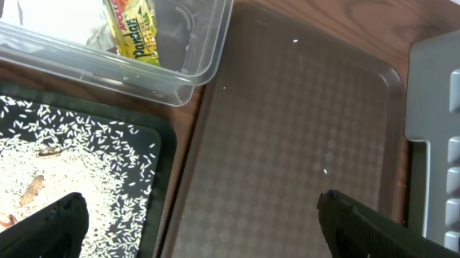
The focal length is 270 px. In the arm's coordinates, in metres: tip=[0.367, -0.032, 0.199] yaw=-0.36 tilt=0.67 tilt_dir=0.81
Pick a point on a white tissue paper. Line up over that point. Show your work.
White tissue paper: pixel (54, 5)
Where the gripper would land: (144, 170)
Gap right in the picture ≈ -0.100 m
Gap up in the picture ≈ 0.166 m
Picture right, in the arm's axes = (cos(yaw), sin(yaw)) = (cos(-0.36), sin(-0.36)) = (0.936, -0.352)
Picture up, in the arm's axes = (-sin(yaw), cos(yaw)) = (0.352, 0.936)
Move = gap right · picture right + gap up · picture up = -0.100 · (0.936, -0.352) + 0.166 · (0.352, 0.936) = (-0.035, 0.191) m
Target = tip + move = (0.367, -0.032) + (-0.035, 0.191) = (0.332, 0.159) m
Length of the move = √((-0.035)² + 0.191²) = 0.194 m
Lined up before the move (within 0.02 m)? 0.194 ≥ 0.02, so no
